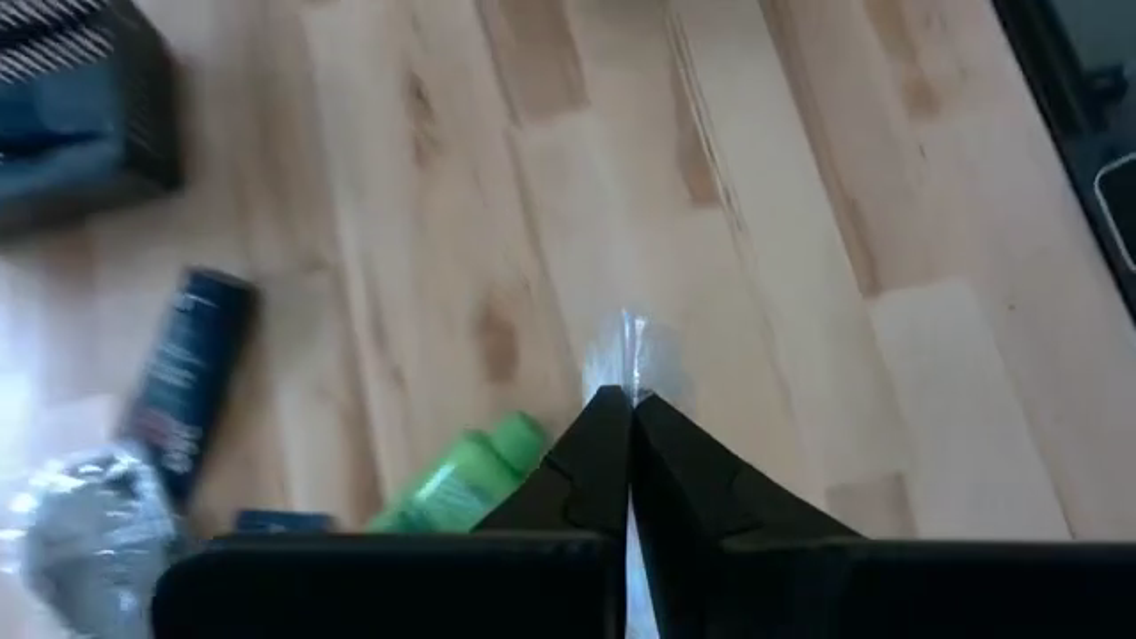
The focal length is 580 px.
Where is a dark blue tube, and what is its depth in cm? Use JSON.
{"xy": [187, 384], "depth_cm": 25.3}
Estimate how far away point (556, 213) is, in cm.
26.5
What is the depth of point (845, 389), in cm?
23.6
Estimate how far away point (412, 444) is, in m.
0.255
